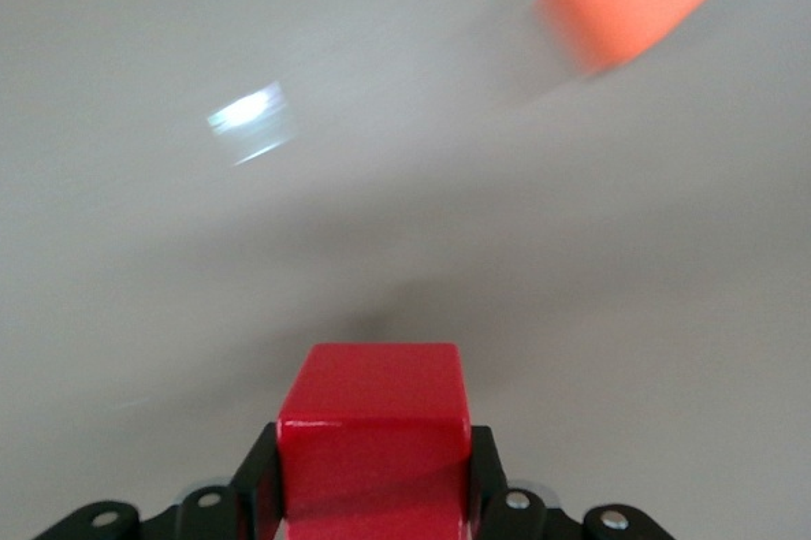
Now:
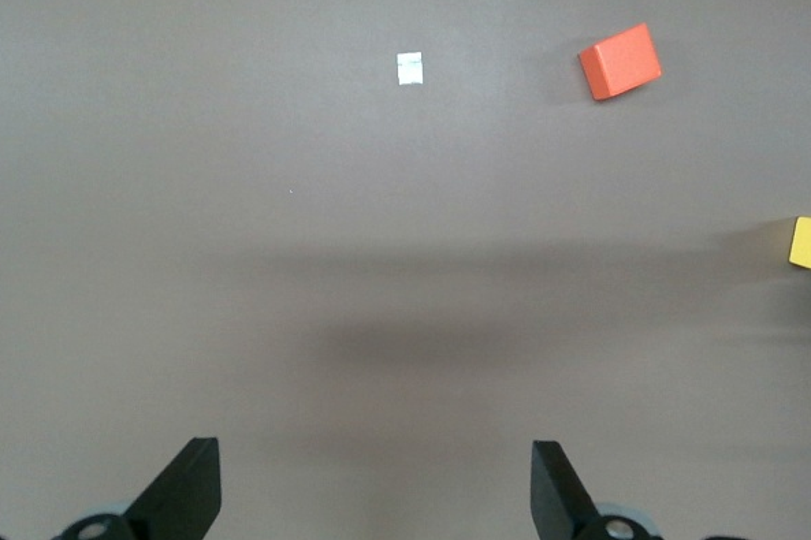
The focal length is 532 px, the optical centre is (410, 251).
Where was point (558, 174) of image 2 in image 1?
[569, 216]
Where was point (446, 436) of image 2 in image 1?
out of view
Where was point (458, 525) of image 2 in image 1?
out of view
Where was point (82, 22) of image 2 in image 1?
out of view
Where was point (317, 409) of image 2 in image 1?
out of view
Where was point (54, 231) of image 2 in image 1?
out of view
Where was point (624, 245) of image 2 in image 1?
[709, 290]
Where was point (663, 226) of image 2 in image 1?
[763, 238]
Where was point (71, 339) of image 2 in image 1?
out of view
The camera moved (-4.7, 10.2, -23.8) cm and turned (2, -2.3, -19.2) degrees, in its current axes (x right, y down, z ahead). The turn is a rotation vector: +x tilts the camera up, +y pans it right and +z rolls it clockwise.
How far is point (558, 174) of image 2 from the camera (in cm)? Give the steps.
In image 1: (569, 216)
Lens distortion: small
With the camera's turn undone = (569, 216) rotated by (-2, 2.3, 19.2) degrees = (592, 292)
Disparity in y = 292 − 174 = 118 px
Pixels from centre = 292 − 251 = 41 px
Depth = (focal length × move down − pixels from centre × move ahead) / disparity = (532 × 10.2 − 41 × (-23.8)) / 118 = (5426.4 − (-975.8)) / 118 = 6402.2 / 118 = 54.3 cm
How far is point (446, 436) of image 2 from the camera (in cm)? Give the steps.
In image 1: out of view, so can't triangulate
Depth by eye ≈ 60.0 cm
